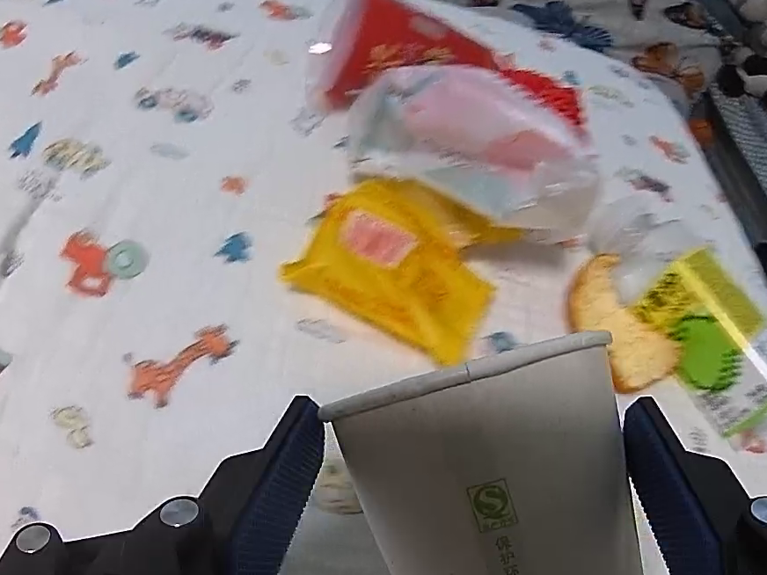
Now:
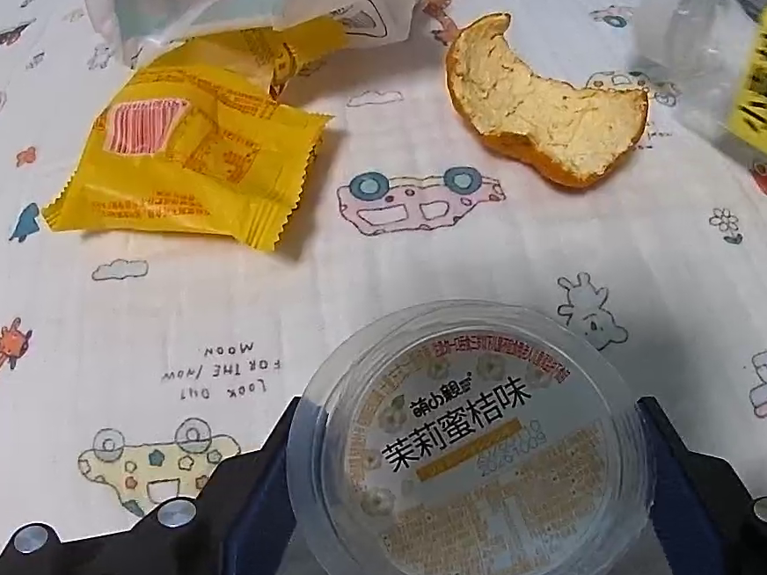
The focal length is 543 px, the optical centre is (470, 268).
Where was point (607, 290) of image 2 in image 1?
hidden
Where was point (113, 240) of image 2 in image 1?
[316, 303]
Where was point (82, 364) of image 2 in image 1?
[282, 386]
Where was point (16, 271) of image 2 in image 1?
[222, 285]
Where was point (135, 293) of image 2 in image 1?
[332, 352]
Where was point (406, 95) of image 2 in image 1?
[533, 282]
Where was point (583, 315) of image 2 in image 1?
hidden
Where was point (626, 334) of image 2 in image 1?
hidden
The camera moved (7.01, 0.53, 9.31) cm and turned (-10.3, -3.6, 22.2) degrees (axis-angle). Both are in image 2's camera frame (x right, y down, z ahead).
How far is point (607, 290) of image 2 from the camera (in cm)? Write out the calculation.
Same point in image 1: hidden, so can't triangulate
Depth: about 16.3 cm
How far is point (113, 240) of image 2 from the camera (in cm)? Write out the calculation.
Same point in image 1: (316, 303)
Lens distortion: too large to triangulate
Depth: about 15.8 cm
